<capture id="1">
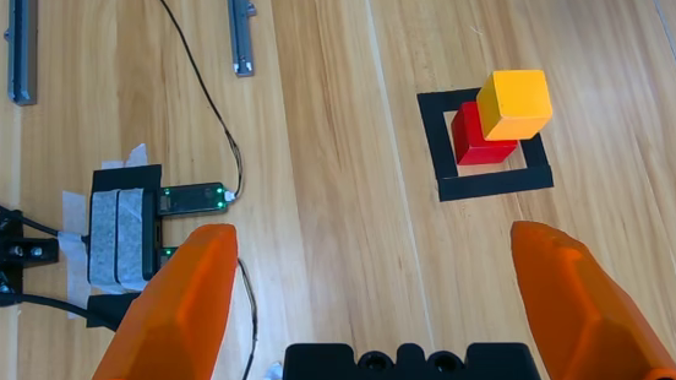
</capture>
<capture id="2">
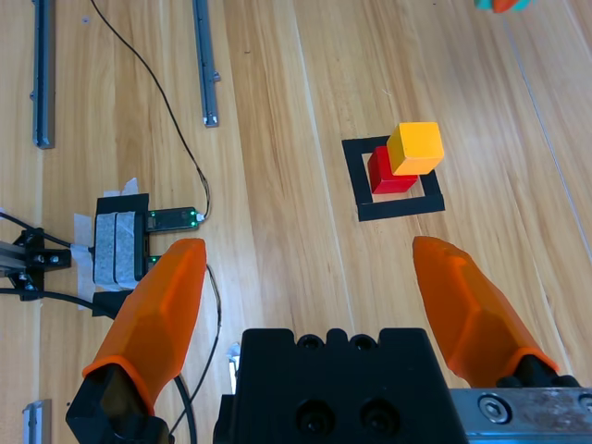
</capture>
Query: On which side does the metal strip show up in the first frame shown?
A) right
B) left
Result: B
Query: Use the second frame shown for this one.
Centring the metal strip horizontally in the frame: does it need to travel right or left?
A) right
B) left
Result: A
